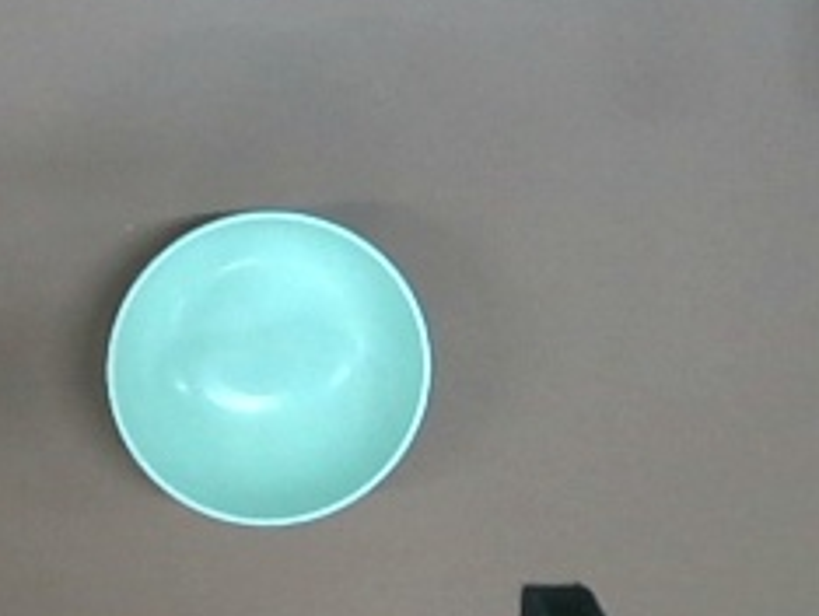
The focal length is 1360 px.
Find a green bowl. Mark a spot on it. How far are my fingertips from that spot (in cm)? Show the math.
Where the fingertips would meet: pixel (122, 614), depth ≈ 16.4 cm
Green bowl: pixel (267, 341), depth ≈ 60.7 cm
Forward = object depth - fingertip depth = 60.7 - 16.4 = 44.3 cm
Right of the fingertips ≈ 3.6 cm
Down from the fingertips ≈ 3.9 cm
Straight-line distance = √(forward² + right² + down²) = √(44.3² + 3.6² + 3.9²) = 44.6 cm
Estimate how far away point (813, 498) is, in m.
0.628
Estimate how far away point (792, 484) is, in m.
0.627
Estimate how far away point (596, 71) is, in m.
0.604
